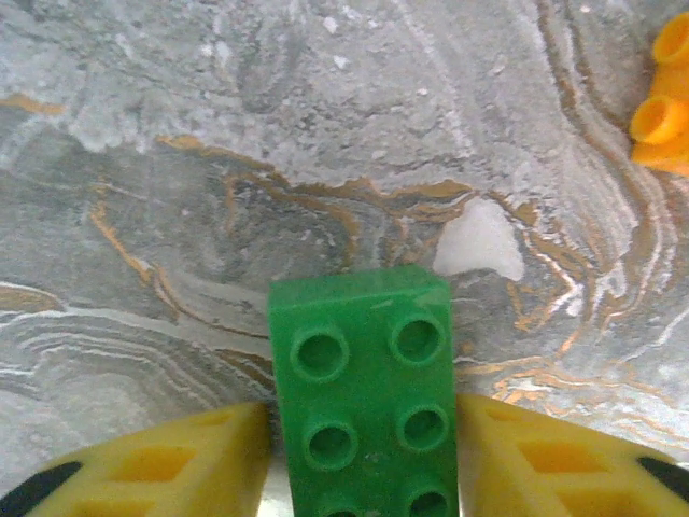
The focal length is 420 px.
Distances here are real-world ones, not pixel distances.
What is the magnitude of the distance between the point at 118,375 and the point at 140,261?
0.024m

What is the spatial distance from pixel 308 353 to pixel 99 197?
0.161 ft

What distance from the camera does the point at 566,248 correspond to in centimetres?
9.7

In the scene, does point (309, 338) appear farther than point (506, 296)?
No

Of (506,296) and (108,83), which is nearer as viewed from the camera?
(108,83)

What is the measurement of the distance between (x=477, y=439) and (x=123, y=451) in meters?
0.057

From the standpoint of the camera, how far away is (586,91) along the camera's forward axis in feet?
0.299

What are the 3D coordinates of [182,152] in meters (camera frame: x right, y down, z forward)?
(-0.032, -0.020, 0.080)

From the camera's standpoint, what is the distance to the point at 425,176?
8.8cm

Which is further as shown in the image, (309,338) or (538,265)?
(538,265)

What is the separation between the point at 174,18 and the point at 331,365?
68mm

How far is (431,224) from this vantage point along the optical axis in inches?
3.56

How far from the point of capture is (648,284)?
0.334 ft

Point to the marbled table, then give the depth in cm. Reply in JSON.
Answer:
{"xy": [215, 162], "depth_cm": 8.1}

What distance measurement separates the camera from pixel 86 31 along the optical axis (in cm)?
7.4

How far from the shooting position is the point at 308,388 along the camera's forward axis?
72 millimetres

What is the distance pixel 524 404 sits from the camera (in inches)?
4.01

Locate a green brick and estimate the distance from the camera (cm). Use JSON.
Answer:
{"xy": [361, 355], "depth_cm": 7.3}

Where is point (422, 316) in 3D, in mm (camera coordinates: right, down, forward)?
(12, 10, 71)
